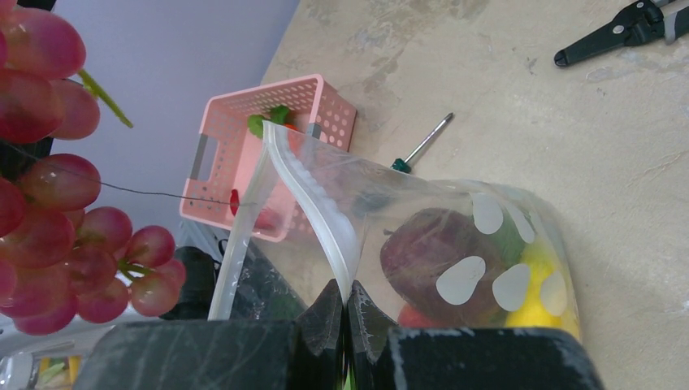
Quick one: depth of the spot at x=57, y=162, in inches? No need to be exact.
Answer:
about 4 in
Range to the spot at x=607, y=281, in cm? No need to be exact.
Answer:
about 27 cm
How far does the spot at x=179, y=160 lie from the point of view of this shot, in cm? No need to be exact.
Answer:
about 68 cm
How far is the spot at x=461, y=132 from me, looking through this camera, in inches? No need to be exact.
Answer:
about 15 in
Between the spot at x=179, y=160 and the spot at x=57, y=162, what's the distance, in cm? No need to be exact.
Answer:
about 61 cm
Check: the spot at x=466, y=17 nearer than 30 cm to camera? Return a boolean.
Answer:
false
